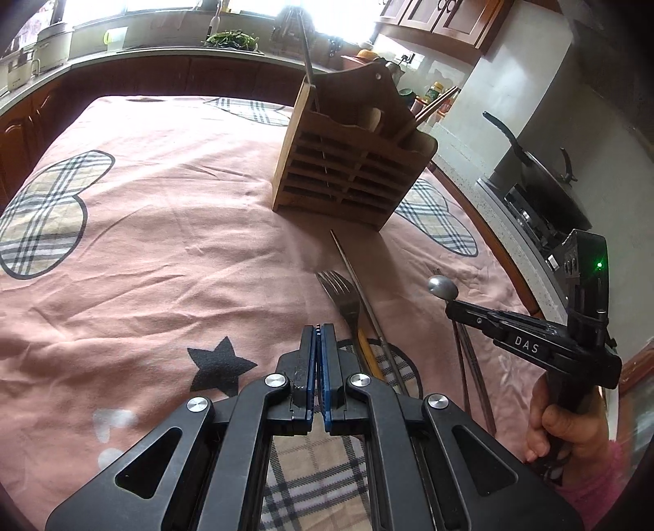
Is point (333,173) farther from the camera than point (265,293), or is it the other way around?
In this photo, of point (333,173) and point (265,293), the more distant one is point (333,173).
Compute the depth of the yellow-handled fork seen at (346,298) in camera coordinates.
Measured from the camera, the yellow-handled fork seen at (346,298) is 0.228m away.
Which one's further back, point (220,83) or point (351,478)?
Between point (220,83) and point (351,478), the one lying at greater depth is point (220,83).
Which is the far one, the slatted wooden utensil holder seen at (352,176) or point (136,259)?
Of the pair the slatted wooden utensil holder seen at (352,176) and point (136,259), the one farther out is the slatted wooden utensil holder seen at (352,176).
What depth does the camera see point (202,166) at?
Point (202,166) has a depth from the camera of 0.274m.
